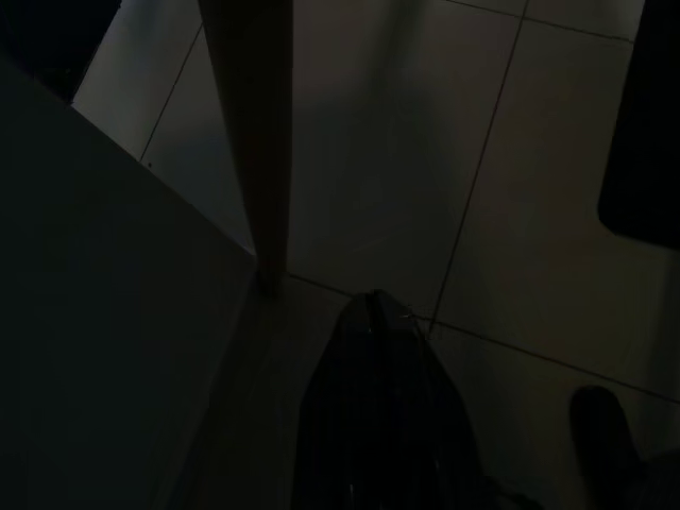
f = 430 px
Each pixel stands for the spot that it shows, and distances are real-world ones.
The estimated distance from the spot at pixel x=447, y=267 to the spot at pixel x=401, y=319 is 65 centimeters.
The estimated distance from the spot at pixel x=670, y=417 to the spot at pixel x=475, y=223 is 41 centimeters.
The estimated distance from the spot at pixel x=533, y=23 to the spot at pixel x=476, y=179 is 36 centimeters.
From the look of it, the spot at pixel x=476, y=179 is 75 centimeters from the camera.
The spot at pixel x=475, y=223 has a depth from the camera of 73 centimeters.
The spot at pixel x=533, y=23 has a depth from the camera of 83 centimeters.
The spot at pixel x=401, y=319 is at a depth of 9 centimeters.
Measured from the camera, the spot at pixel x=670, y=417 is 63 centimeters away.
